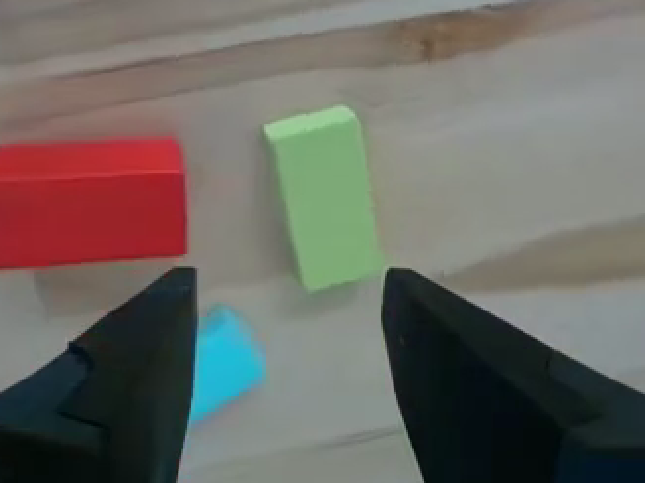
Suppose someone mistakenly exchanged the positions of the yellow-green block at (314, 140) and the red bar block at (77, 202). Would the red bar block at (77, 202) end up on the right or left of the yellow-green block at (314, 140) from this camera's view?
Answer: right
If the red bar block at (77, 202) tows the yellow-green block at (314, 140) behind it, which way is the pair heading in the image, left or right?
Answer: left
